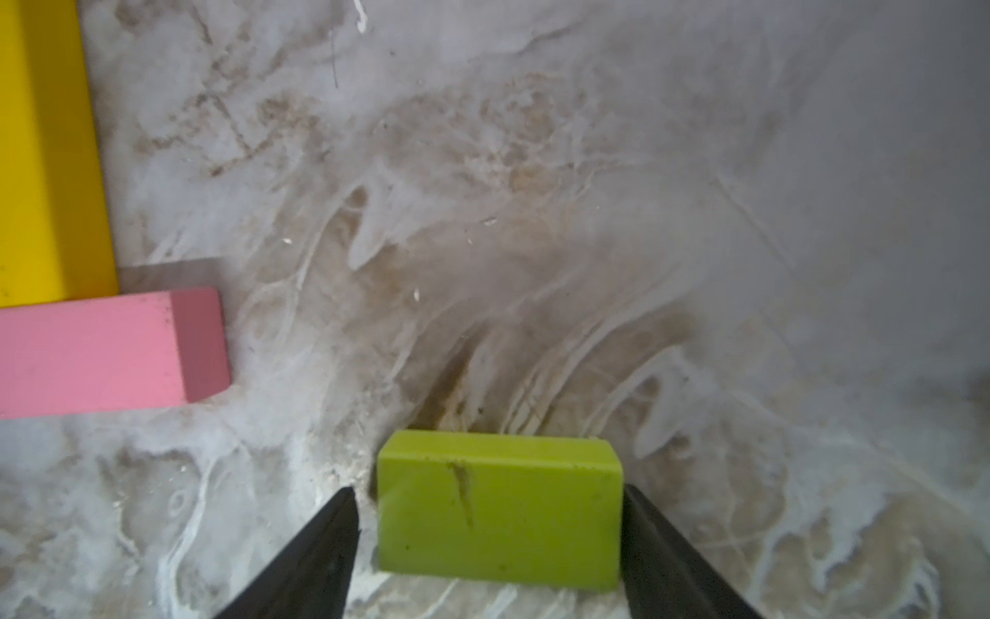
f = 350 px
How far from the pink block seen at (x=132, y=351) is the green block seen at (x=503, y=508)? They're about 10.3 centimetres apart.
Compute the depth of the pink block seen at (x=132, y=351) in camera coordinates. About 9.0 centimetres from the camera.
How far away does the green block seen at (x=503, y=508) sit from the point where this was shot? It's roughly 8.5 centimetres from the lens.
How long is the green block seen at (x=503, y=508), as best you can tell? It comes to about 6.0 centimetres.
